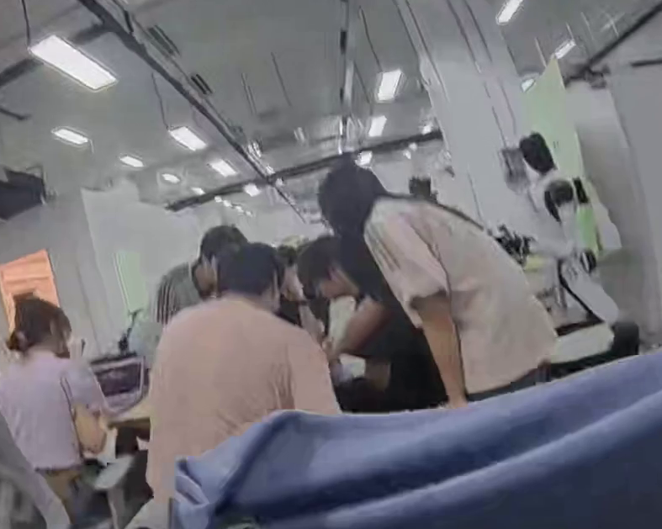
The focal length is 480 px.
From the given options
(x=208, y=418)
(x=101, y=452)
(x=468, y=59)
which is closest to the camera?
(x=208, y=418)

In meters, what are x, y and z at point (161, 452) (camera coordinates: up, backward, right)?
(-0.494, -1.122, -0.422)

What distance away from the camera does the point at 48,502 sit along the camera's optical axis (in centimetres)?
114.5

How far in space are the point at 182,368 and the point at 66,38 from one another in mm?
3562

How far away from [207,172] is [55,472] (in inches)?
224.31

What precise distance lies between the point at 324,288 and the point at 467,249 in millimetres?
725

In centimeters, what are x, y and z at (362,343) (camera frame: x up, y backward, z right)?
(-26.8, -164.8, 11.5)

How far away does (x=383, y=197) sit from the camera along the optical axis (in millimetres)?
1332

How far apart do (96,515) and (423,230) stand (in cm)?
137.0

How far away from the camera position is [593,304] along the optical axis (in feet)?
9.149

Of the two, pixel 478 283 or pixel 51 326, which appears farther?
pixel 51 326

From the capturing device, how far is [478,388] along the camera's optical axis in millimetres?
1133

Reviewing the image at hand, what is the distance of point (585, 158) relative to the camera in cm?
325.2

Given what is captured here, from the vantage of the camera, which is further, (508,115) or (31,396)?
(508,115)

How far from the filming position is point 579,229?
281.5 centimetres

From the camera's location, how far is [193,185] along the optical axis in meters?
6.438

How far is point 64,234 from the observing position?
215.49 inches
